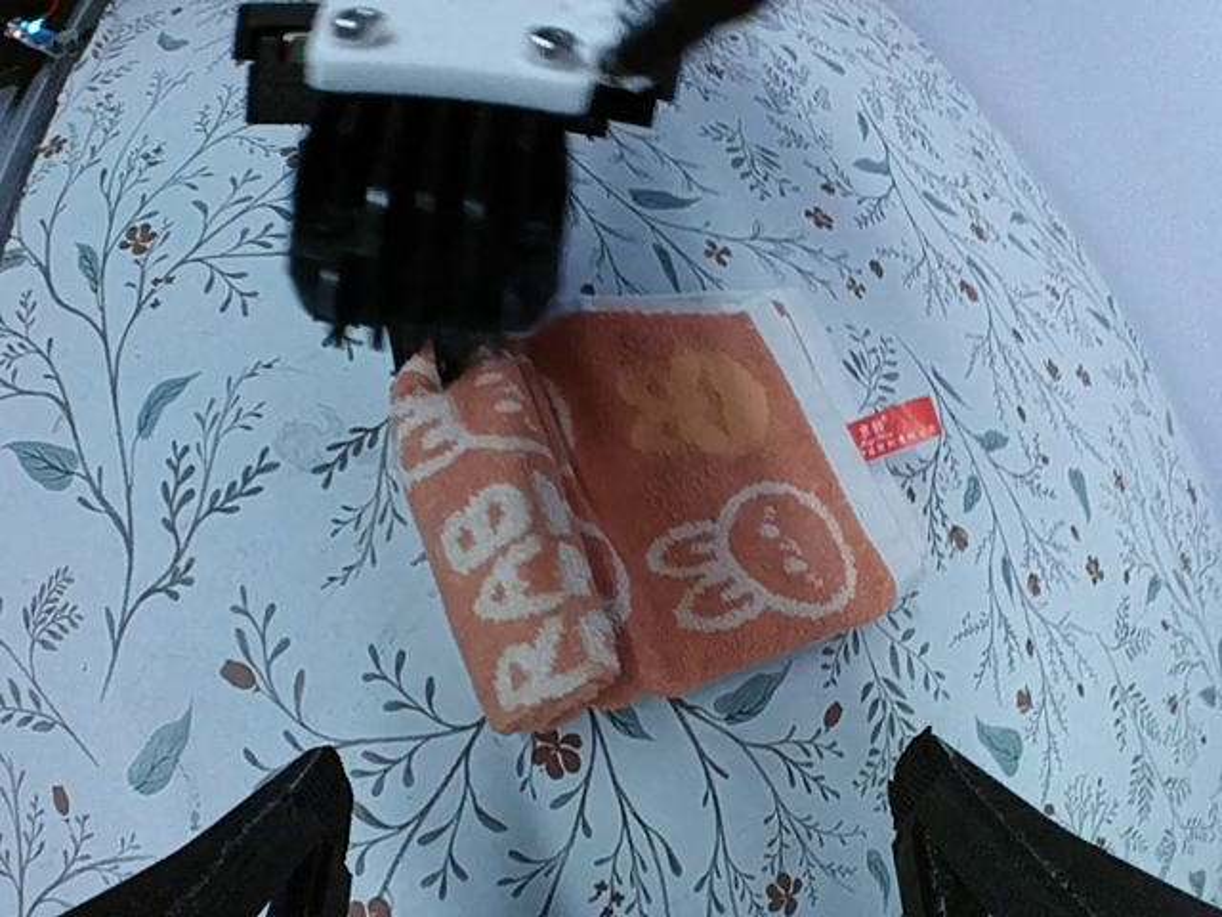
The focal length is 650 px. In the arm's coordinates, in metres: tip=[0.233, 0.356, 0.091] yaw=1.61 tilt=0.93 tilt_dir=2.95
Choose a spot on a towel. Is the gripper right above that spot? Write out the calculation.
Towel: at (718, 535)
Going straight down, the gripper lands at: (533, 772)
Error right in the image ≈ 0.053 m
Error up in the image ≈ 0.070 m
Image right, in the arm's axes = (cos(yaw), sin(yaw)) = (cos(1.61), sin(1.61)) = (-0.039, 0.999)
Image up, in the arm's axes = (-sin(yaw), cos(yaw)) = (-0.999, -0.039)
Move = error right * image right + error up * image up = 0.053 * (-0.039, 0.999) + 0.070 * (-0.999, -0.039) = (-0.072, 0.050) m
New position = tip + move = (0.233, 0.356) + (-0.072, 0.050) = (0.161, 0.406) m
Length of the move = sqrt((-0.072)^2 + 0.050^2) = 0.088 m
Lined up (within 0.02 m)? 0.088 >= 0.02, so no
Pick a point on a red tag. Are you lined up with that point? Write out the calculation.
Red tag: at (909, 425)
Going straight down, the gripper lands at: (533, 772)
Error right in the image ≈ 0.122 m
Error up in the image ≈ 0.107 m
Image right, in the arm's axes = (cos(yaw), sin(yaw)) = (cos(1.61), sin(1.61)) = (-0.039, 0.999)
Image up, in the arm's axes = (-sin(yaw), cos(yaw)) = (-0.999, -0.039)
Move = error right * image right + error up * image up = 0.122 * (-0.039, 0.999) + 0.107 * (-0.999, -0.039) = (-0.112, 0.118) m
New position = tip + move = (0.233, 0.356) + (-0.112, 0.118) = (0.121, 0.474) m
Length of the move = sqrt((-0.112)^2 + 0.118^2) = 0.163 m
Lined up (within 0.02 m)? 0.163 >= 0.02, so no
